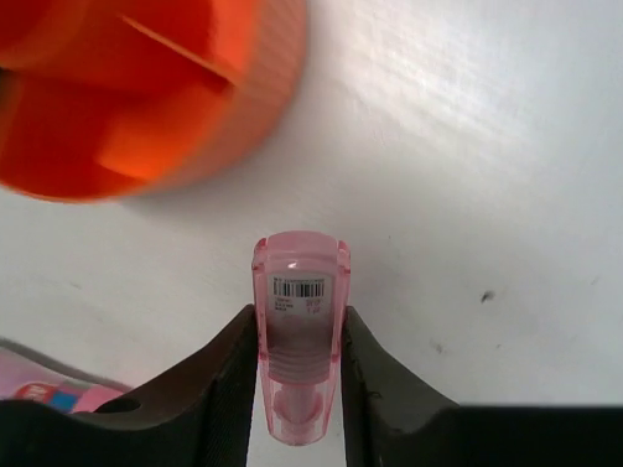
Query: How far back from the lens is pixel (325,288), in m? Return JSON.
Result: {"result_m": 0.130}
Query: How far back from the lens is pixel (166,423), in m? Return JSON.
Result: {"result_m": 0.061}
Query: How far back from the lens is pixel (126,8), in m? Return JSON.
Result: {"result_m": 0.161}
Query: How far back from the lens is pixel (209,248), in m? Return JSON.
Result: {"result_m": 0.271}
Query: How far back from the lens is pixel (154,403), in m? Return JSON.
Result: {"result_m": 0.075}
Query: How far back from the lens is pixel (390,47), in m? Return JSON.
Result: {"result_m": 0.236}
